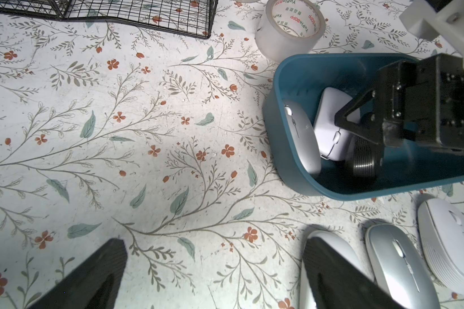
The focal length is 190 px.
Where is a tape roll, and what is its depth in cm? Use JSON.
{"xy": [294, 23], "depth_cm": 33.0}
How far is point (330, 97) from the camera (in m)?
0.270
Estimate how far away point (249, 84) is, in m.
0.288
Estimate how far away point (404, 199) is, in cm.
25.9
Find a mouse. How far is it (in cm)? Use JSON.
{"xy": [301, 131], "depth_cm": 22.2}
